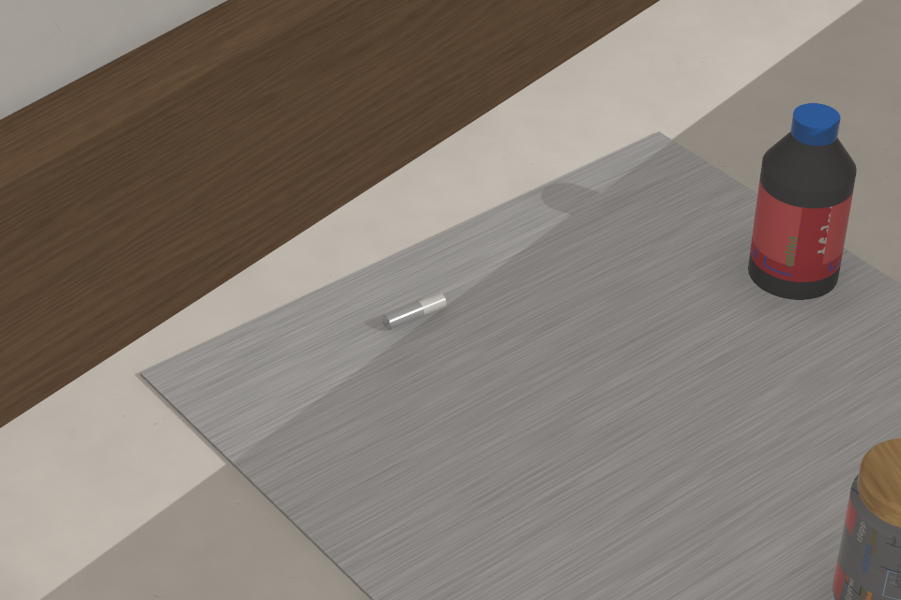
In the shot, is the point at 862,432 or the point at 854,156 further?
the point at 854,156

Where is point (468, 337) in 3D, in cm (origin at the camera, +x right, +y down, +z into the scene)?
(1.2, 2.4, 125.2)

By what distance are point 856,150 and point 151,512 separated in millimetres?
611

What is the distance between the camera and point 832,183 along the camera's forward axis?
1233 millimetres

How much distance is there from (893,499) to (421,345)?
0.357m

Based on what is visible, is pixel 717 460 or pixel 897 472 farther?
pixel 717 460

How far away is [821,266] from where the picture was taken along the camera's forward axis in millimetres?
1271

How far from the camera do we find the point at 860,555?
102.6 centimetres

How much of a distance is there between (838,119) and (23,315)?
4.765ft

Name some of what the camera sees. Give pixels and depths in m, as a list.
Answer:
- battery (414, 311): 1.258 m

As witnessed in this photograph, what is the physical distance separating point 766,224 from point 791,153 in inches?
2.14

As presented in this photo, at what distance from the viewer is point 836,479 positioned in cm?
115.0

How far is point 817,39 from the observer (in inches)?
61.26

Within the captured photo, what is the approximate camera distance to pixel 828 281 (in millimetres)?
1285

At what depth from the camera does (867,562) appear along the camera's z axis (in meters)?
1.023

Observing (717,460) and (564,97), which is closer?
(717,460)

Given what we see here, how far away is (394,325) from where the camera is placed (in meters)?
1.252

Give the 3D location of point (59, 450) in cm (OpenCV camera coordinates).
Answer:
(-23.6, 9.1, 116.7)
